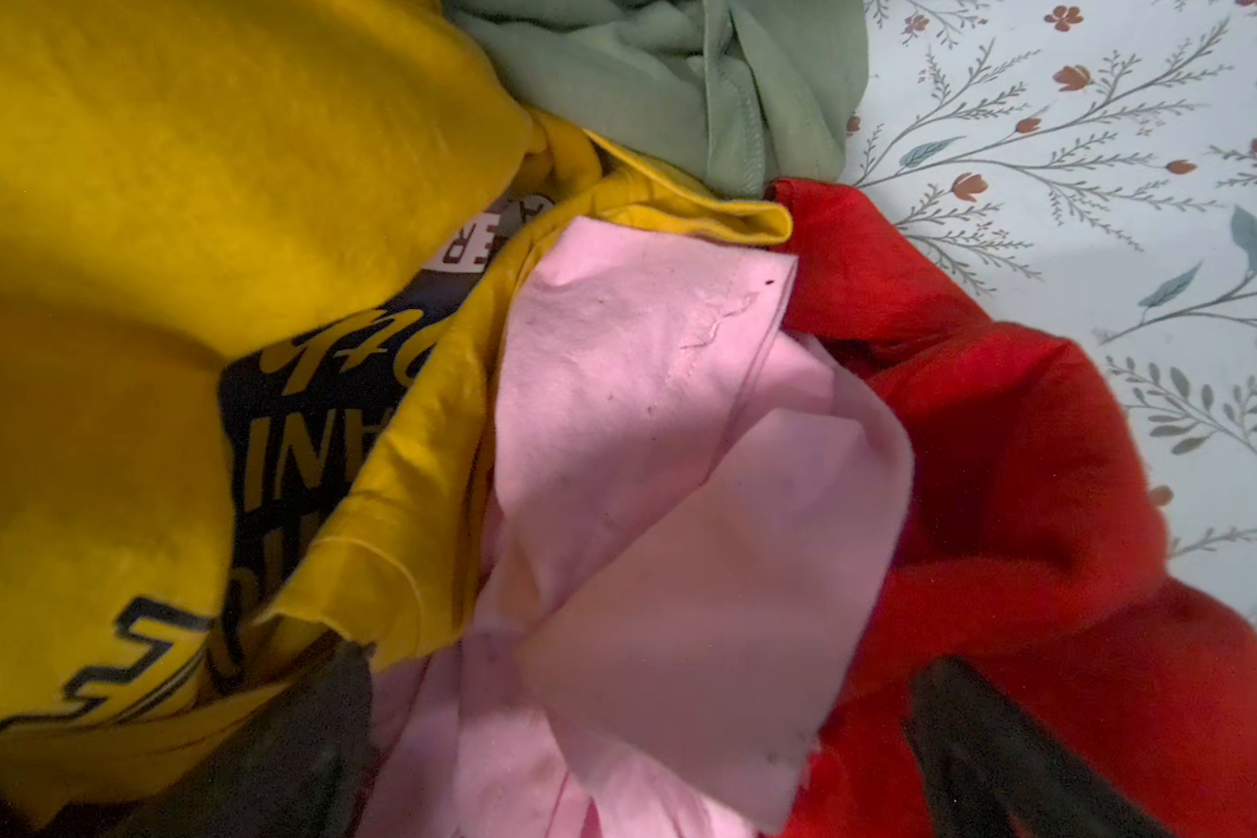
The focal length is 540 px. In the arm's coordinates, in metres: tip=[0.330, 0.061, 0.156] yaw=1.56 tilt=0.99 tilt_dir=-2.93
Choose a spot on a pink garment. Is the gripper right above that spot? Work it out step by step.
Pink garment: pixel (695, 686)
Where the gripper would land: (667, 673)
Gap right in the image ≈ 0.006 m
Gap up in the image ≈ -0.002 m
Image right, in the arm's axes = (cos(yaw), sin(yaw)) = (cos(1.56), sin(1.56)) = (0.011, 1.000)
Image up, in the arm's axes = (-sin(yaw), cos(yaw)) = (-1.000, 0.011)
Move = gap right * image right + gap up * image up = 0.006 * (0.011, 1.000) + (-0.002) * (-1.000, 0.011) = (0.002, 0.006) m
Target = tip + move = (0.330, 0.061) + (0.002, 0.006) = (0.332, 0.067) m
Length of the move = sqrt(0.002^2 + 0.006^2) = 0.006 m
Lined up (within 0.02 m)? 0.006 < 0.02, so yes
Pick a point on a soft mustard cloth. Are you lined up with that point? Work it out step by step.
Soft mustard cloth: pixel (206, 128)
Where the gripper would land: (667, 673)
Gap right in the image ≈ -0.055 m
Gap up in the image ≈ 0.077 m
Image right, in the arm's axes = (cos(yaw), sin(yaw)) = (cos(1.56), sin(1.56)) = (0.011, 1.000)
Image up, in the arm's axes = (-sin(yaw), cos(yaw)) = (-1.000, 0.011)
Move = gap right * image right + gap up * image up = -0.055 * (0.011, 1.000) + 0.077 * (-1.000, 0.011) = (-0.078, -0.054) m
Target = tip + move = (0.330, 0.061) + (-0.078, -0.054) = (0.252, 0.007) m
Length of the move = sqrt((-0.078)^2 + (-0.054)^2) = 0.095 m
Lined up (within 0.02 m)? 0.095 >= 0.02, so no
